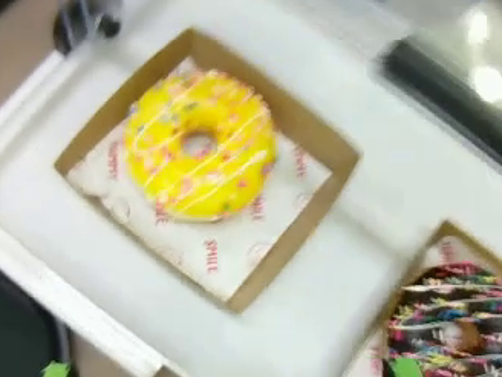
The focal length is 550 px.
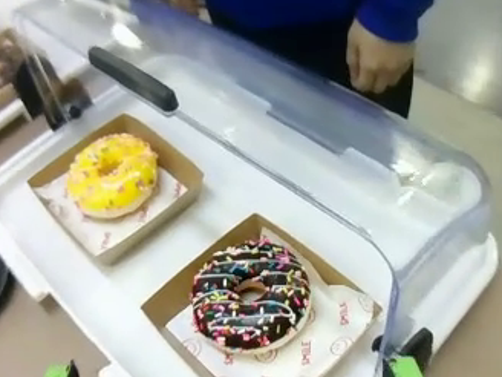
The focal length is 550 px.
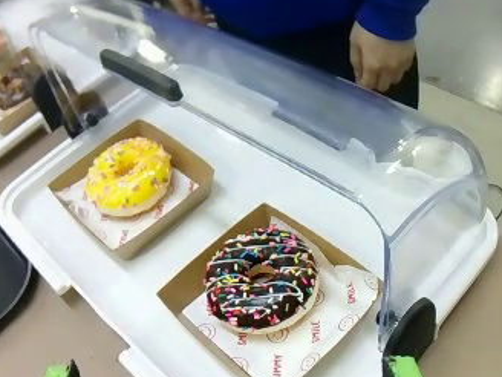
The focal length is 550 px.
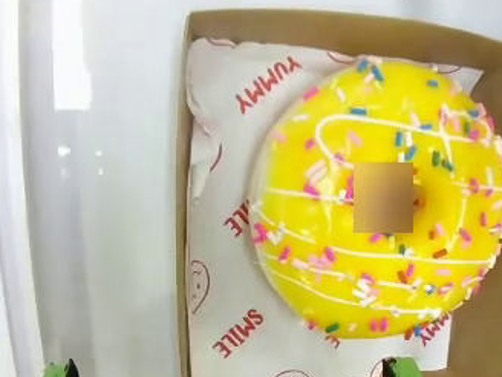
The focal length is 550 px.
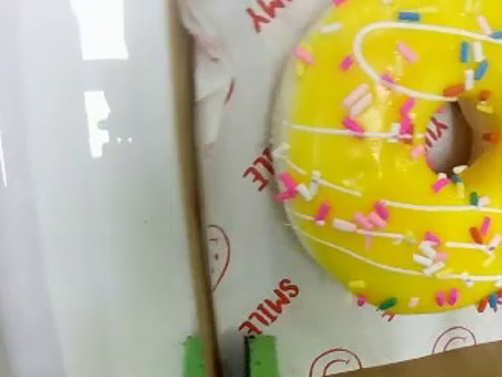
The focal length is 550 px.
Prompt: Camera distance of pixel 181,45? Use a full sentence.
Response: Pixel 181,45 appears at a camera distance of 13.2 centimeters.

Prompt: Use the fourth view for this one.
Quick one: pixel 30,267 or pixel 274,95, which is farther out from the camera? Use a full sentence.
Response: Ranking pixel 274,95 and pixel 30,267 by depth, the farther comes out as pixel 274,95.

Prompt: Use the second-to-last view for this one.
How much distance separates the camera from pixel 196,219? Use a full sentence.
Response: Pixel 196,219 lies at roughly 18.6 centimeters from the camera.

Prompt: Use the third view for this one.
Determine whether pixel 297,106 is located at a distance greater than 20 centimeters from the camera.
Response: Yes.

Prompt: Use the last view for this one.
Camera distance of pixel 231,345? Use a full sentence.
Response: The camera is separated from pixel 231,345 by 16.1 centimeters.

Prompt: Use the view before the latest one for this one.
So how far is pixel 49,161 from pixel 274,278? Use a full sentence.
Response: Measured in 3D, the distance from pixel 49,161 to pixel 274,278 is 8.1 centimeters.

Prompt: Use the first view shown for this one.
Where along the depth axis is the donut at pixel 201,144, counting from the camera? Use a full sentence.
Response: The donut at pixel 201,144 has a depth from the camera of 34.4 centimeters.

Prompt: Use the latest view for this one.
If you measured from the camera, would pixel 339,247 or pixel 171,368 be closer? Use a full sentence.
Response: Of pixel 339,247 and pixel 171,368, the camera is closer to pixel 339,247.

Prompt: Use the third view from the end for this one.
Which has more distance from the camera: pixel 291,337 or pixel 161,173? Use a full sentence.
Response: Between pixel 161,173 and pixel 291,337, the greater distance from the camera belongs to pixel 161,173.

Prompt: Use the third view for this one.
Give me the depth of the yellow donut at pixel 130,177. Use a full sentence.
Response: In camera coordinates, the yellow donut at pixel 130,177 has a depth of 54.7 centimeters.

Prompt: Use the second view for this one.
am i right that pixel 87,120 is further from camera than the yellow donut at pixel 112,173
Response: Yes.

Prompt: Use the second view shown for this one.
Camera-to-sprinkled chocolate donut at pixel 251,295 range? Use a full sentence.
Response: The estimated depth of the sprinkled chocolate donut at pixel 251,295 from the camera is 41.8 centimeters.

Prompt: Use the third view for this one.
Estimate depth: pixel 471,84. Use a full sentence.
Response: In camera coordinates, pixel 471,84 has a depth of 199.3 centimeters.

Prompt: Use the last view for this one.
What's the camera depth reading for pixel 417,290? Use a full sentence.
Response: The camera sees pixel 417,290 at a depth of 13.5 centimeters.

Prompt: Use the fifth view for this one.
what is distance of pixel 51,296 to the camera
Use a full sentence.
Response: Pixel 51,296 appears at a camera distance of 14.6 centimeters.

